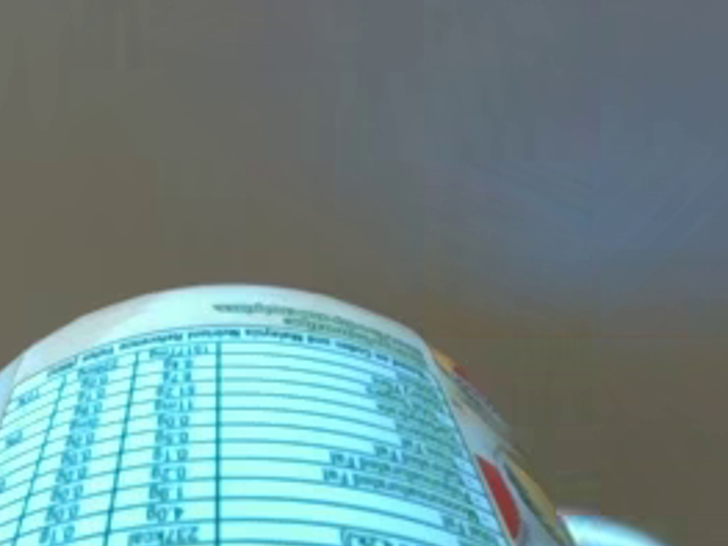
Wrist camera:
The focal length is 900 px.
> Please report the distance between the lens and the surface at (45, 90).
9.8 inches.
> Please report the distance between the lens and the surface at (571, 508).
10.4 inches.
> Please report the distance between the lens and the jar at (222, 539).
2.4 inches.
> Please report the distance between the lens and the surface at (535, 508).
3.2 inches.
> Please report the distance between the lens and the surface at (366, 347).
3.5 inches.
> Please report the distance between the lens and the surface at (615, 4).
7.9 inches.
